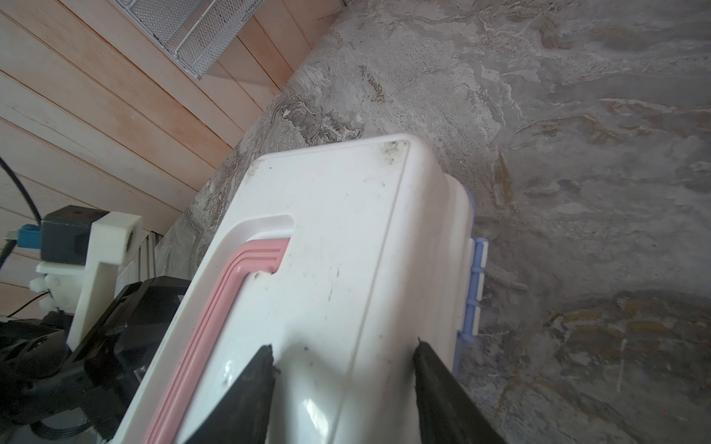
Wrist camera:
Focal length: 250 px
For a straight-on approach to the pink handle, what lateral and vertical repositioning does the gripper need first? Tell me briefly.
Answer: Roughly 4.1 cm to the left and 1.0 cm up.
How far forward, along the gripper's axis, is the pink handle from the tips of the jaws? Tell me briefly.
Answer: 5.1 cm ahead.
